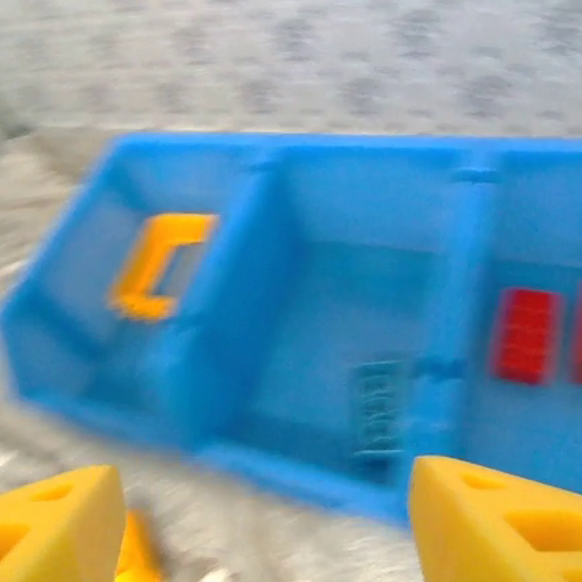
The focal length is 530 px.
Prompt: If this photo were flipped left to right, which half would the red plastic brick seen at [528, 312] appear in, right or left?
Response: left

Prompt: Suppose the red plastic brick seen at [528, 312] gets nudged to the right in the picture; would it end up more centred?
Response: no

